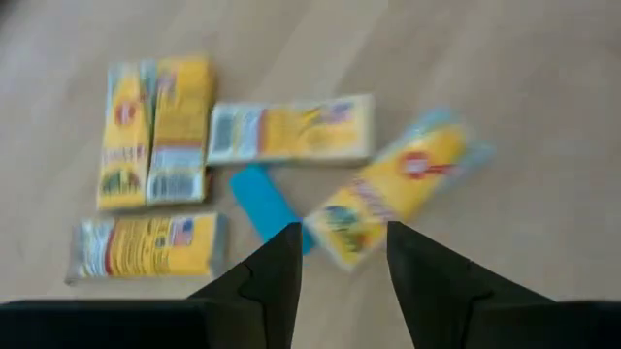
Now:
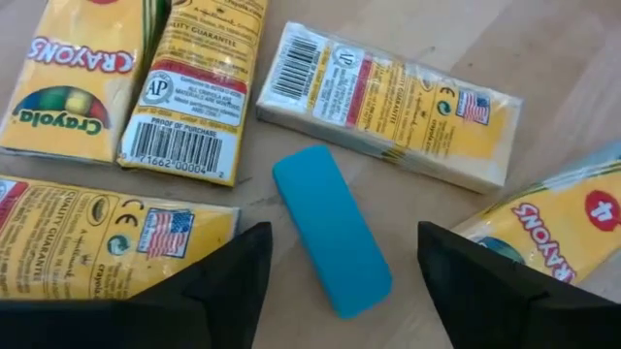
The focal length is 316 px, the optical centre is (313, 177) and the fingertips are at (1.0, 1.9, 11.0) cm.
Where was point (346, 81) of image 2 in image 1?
[252, 130]
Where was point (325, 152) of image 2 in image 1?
[254, 171]
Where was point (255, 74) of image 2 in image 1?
[206, 133]
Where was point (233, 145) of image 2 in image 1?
[200, 183]
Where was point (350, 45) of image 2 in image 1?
[252, 106]
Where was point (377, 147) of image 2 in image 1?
[281, 160]
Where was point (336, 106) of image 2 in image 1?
[249, 146]
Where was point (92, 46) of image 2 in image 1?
[125, 146]
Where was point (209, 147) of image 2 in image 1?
[187, 184]
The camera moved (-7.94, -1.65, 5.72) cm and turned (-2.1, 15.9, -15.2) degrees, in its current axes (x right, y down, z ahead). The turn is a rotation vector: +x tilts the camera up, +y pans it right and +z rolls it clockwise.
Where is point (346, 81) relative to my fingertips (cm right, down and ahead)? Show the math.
In image 1: (252, 130)
Lens distortion: small
With the camera's turn undone = (252, 130) rotated by (2.1, -15.9, 15.2) degrees = (172, 85)
Parallax in x = 172 - 346 = -174 px
Pixels from centre = 172 - 313 = -141 px
Depth = (focal length × move right - pixels from centre × move ahead) / parallax = (316 × (-7.94) - (-141) × 5.72) / (-174) = (-2509.04 - (-806.52)) / (-174) = -1702.52 / (-174) = 9.8 cm
Right of the camera = (x - centre x) × depth / focal length = (346 - 313) × 9.8 / 316 = 1.0 cm
Down from the camera = (y - centre y) × depth / focal length = (81 - 177) × 9.8 / 316 = -3.0 cm
Offset = (right, down, depth) - fingertips = (1.0, -3.0, 9.8) - (1.0, 1.9, 11.0) = (0.0, -4.9, -1.2) cm
Between the fingers? no
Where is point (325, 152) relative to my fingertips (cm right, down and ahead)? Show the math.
In image 1: (254, 171)
Lens distortion: small
With the camera's turn undone = (254, 171) rotated by (2.1, -15.9, 15.2) degrees = (162, 129)
Parallax in x = 162 - 325 = -163 px
Pixels from centre = 162 - 313 = -151 px
Depth = (focal length × move right - pixels from centre × move ahead) / parallax = (316 × (-7.94) - (-151) × 5.72) / (-163) = (-2509.04 - (-863.72)) / (-163) = -1645.32 / (-163) = 10.1 cm
Right of the camera = (x - centre x) × depth / focal length = (325 - 313) × 10.1 / 316 = 0.4 cm
Down from the camera = (y - centre y) × depth / focal length = (152 - 177) × 10.1 / 316 = -0.8 cm
Offset = (right, down, depth) - fingertips = (0.4, -0.8, 10.1) - (1.0, 1.9, 11.0) = (-0.6, -2.7, -0.9) cm
Between the fingers? no
